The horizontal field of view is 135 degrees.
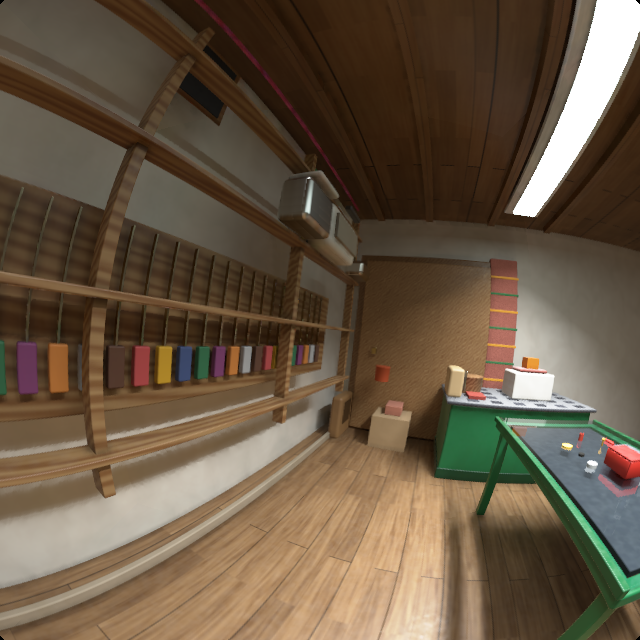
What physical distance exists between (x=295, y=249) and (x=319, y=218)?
0.305 metres

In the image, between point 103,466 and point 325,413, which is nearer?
point 103,466

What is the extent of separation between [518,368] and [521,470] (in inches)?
42.68

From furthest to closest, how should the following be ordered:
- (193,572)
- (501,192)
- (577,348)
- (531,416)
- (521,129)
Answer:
1. (577,348)
2. (501,192)
3. (531,416)
4. (521,129)
5. (193,572)

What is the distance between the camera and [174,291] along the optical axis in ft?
3.298

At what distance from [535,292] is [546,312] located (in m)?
0.326

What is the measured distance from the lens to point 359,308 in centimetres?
367.6

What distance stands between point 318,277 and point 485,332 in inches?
86.03

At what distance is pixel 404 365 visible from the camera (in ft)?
10.917

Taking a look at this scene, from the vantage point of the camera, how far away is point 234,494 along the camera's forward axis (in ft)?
5.585

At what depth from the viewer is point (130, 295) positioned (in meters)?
0.649

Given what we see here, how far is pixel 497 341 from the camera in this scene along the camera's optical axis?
9.574 ft

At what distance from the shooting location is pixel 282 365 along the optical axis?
1677 millimetres

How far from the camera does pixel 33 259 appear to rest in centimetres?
45.1

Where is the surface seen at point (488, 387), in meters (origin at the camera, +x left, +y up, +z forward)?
(-2.144, -0.859, 2.914)

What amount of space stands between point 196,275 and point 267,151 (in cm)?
138.2

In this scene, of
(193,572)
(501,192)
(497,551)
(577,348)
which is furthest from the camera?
(577,348)

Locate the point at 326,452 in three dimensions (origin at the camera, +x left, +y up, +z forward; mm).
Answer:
(-71, -1451, 2725)

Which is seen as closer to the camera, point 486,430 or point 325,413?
point 486,430

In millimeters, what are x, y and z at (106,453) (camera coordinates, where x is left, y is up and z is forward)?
(659, -412, 580)

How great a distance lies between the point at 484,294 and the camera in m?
2.990

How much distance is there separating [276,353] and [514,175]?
8.880ft
